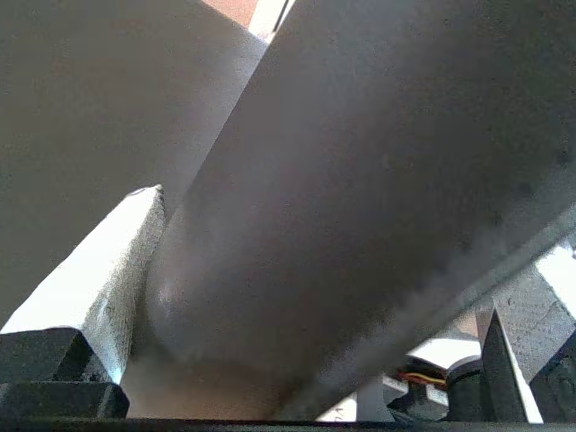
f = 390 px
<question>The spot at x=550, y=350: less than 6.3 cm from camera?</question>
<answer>no</answer>
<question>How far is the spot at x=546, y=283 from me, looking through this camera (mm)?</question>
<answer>84 mm</answer>
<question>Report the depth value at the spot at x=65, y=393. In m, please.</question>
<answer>0.062 m</answer>
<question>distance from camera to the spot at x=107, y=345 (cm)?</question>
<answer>8.3 cm</answer>
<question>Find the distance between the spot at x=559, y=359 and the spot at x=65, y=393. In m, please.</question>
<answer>0.093 m</answer>
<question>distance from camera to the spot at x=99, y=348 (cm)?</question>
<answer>8.0 cm</answer>
